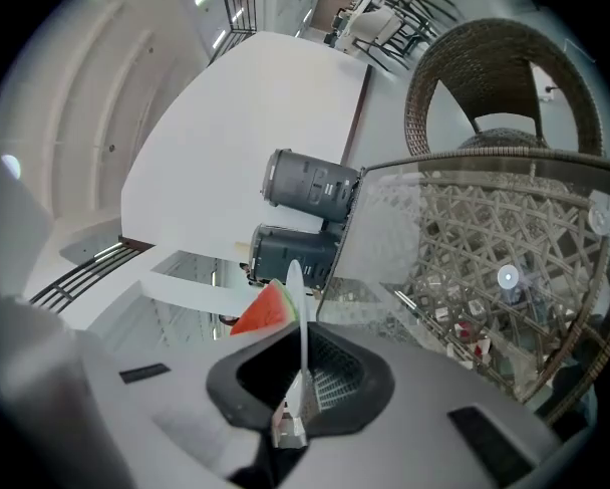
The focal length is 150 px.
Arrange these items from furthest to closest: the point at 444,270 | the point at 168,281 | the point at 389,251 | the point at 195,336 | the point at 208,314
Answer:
the point at 208,314 > the point at 195,336 > the point at 168,281 > the point at 389,251 > the point at 444,270

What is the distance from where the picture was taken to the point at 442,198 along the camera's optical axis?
0.205m

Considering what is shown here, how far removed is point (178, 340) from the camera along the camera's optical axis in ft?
7.039

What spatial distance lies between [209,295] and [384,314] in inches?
66.38

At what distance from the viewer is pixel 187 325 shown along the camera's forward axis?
2649mm

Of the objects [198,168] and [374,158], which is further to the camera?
[198,168]

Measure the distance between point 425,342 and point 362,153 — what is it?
2.046 meters

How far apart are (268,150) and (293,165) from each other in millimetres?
830

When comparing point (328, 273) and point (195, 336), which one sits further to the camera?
point (195, 336)

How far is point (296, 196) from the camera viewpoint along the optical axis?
139.7 centimetres

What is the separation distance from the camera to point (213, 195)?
6.003 ft

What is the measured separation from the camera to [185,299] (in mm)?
1332

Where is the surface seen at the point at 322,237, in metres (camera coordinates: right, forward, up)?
(0.200, 1.711, 0.079)

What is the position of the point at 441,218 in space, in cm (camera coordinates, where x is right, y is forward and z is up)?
(23.5, 20.6, 4.5)

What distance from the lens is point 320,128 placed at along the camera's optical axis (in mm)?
1842

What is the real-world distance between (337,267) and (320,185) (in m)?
1.073

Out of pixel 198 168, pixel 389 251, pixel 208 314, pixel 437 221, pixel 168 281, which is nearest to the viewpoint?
pixel 437 221

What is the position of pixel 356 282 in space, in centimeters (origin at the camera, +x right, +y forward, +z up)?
(14.7, 41.1, -10.8)

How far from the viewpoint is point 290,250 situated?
1496 millimetres

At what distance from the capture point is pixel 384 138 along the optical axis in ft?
4.198

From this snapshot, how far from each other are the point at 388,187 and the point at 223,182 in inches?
81.86

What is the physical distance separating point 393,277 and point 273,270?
135.2 centimetres

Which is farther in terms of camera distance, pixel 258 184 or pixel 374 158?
pixel 258 184
